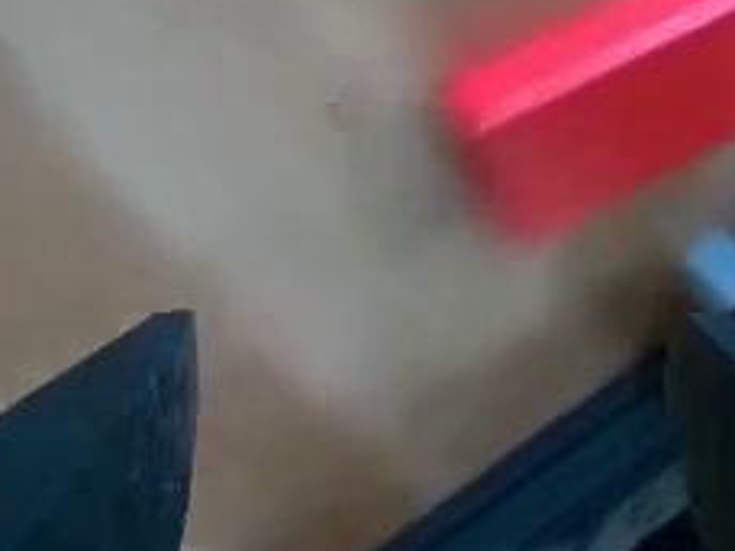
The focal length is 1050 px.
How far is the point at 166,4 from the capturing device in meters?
0.153

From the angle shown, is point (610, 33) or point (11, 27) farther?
point (610, 33)

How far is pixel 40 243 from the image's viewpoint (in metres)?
0.170

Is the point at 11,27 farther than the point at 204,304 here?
No

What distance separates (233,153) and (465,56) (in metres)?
0.044

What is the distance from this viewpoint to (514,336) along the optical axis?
23.1cm

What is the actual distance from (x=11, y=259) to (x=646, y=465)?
0.146 m

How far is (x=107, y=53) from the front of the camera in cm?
15.4

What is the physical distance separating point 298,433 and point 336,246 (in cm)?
4.7

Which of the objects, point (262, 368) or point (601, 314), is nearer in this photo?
point (262, 368)

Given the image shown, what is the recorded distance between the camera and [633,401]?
0.810 feet

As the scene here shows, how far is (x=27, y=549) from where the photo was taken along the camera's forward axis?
64mm

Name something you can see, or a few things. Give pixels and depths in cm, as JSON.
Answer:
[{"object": "loose red rectangular block", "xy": [623, 85], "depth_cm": 17.9}]

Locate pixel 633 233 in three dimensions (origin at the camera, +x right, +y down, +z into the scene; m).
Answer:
(0.057, -0.009, 0.226)

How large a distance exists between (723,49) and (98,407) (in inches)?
5.56

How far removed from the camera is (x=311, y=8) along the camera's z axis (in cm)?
16.3

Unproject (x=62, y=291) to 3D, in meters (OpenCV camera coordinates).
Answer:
(-0.052, 0.002, 0.177)

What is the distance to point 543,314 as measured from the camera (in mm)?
230
